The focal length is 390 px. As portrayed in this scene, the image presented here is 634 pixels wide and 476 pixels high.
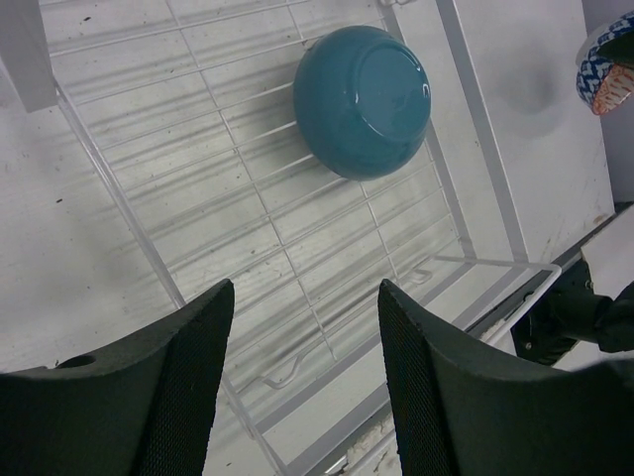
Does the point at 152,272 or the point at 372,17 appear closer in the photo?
the point at 152,272

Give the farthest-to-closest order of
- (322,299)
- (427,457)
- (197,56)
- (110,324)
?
(322,299), (197,56), (110,324), (427,457)

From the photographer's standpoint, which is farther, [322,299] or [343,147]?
[322,299]

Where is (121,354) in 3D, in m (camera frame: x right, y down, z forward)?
(-0.042, 0.024, 0.080)

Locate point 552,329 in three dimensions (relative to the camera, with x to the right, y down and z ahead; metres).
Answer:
(0.311, 0.120, 0.520)

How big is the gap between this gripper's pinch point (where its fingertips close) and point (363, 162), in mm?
150

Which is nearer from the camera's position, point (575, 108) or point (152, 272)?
point (152, 272)

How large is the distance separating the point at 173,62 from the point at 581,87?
431 mm

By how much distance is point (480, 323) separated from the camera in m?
0.46

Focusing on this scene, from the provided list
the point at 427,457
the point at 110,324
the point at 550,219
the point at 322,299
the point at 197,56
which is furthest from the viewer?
the point at 550,219

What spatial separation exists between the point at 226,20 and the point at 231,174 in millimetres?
119

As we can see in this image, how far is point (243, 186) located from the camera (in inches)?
12.07

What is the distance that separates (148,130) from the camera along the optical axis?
0.27 metres

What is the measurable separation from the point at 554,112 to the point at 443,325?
0.57 metres

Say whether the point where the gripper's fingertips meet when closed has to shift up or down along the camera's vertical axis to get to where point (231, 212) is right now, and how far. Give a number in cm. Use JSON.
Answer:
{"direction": "up", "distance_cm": 4.7}

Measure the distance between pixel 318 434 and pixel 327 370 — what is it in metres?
0.06

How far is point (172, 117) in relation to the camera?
27.8 centimetres

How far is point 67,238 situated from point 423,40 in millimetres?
379

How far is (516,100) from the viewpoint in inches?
19.41

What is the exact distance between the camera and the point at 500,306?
1.586 feet

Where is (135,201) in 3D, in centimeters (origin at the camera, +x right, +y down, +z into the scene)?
(-13.0, -2.7, 26.6)

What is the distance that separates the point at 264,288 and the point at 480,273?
11.00 inches

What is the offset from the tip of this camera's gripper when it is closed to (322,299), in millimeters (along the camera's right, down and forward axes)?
(7, 28, 199)

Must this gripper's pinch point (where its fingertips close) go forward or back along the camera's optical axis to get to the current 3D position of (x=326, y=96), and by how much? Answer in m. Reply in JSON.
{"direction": "forward", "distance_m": 0.110}

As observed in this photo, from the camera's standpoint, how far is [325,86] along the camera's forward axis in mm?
257

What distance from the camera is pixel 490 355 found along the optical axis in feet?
0.26

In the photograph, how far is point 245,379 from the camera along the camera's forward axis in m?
0.31
